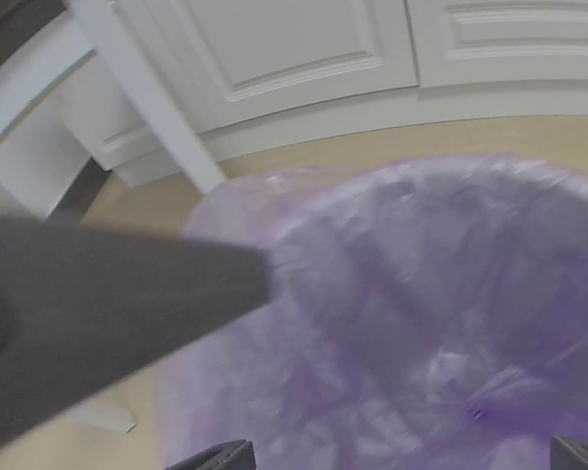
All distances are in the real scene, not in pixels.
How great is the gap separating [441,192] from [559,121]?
0.531 m

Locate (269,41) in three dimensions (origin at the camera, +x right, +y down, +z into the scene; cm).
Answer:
(-5.6, -32.0, 52.0)

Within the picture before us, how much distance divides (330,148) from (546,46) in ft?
1.383

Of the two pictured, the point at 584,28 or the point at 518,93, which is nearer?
the point at 584,28

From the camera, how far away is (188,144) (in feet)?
0.961

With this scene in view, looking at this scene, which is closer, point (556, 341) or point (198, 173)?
point (556, 341)

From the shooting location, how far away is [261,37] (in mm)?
516

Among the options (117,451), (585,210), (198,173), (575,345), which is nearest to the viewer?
(585,210)

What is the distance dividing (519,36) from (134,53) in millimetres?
503

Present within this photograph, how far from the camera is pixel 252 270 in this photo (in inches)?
2.80

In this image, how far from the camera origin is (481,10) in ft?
1.234

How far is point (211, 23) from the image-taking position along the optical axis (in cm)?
51.1

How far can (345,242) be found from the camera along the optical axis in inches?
6.56

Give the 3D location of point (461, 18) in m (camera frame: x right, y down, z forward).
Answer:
(0.222, -0.335, 0.397)

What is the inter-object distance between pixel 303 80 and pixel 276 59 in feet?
0.193

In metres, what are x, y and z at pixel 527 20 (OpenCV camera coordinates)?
(0.315, -0.341, 0.356)

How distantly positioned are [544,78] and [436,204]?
0.490m

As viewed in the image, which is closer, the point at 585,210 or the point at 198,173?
the point at 585,210

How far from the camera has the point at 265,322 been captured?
0.155 m

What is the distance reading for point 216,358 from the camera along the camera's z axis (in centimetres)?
14.0

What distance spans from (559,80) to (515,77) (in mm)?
85

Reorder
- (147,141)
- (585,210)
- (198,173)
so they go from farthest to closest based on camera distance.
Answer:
(147,141)
(198,173)
(585,210)

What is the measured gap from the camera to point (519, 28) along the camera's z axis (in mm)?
371
